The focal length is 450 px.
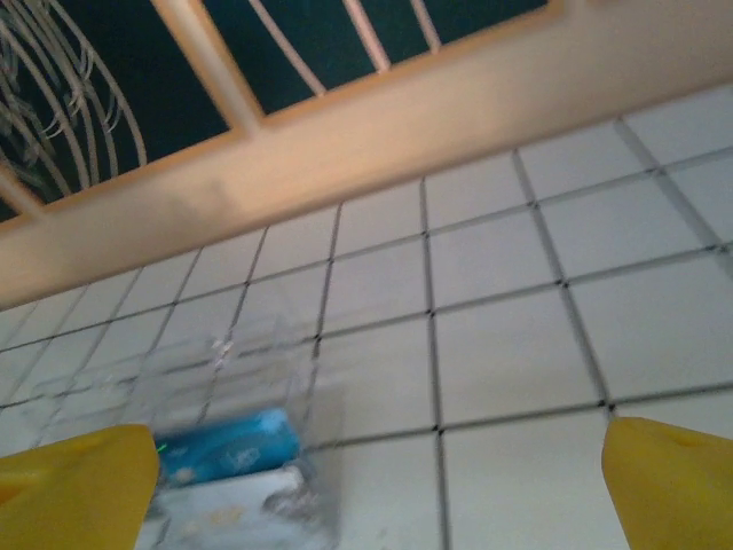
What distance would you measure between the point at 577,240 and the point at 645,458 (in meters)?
0.304

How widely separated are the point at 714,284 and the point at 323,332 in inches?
11.05

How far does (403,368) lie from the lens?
33.1 cm

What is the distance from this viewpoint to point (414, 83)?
465 millimetres

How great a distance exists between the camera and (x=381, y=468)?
28.3cm

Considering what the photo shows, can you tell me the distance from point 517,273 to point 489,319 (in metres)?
0.048

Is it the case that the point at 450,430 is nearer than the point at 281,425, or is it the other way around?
the point at 281,425

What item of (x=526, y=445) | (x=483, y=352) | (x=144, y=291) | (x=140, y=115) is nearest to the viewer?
(x=526, y=445)

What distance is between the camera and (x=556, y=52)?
436mm

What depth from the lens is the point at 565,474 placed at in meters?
0.241

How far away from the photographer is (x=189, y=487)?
261 millimetres

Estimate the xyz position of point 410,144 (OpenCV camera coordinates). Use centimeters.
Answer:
(5.0, -15.1, 50.8)

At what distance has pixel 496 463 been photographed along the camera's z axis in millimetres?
258

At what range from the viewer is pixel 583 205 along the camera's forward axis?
376mm

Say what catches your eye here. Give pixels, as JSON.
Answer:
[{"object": "clear plastic box", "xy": [235, 458]}]

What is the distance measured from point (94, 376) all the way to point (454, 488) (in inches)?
15.93

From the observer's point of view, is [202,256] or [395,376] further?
[202,256]

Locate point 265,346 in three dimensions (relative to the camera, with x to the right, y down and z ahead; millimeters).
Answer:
(-91, 60, 406)
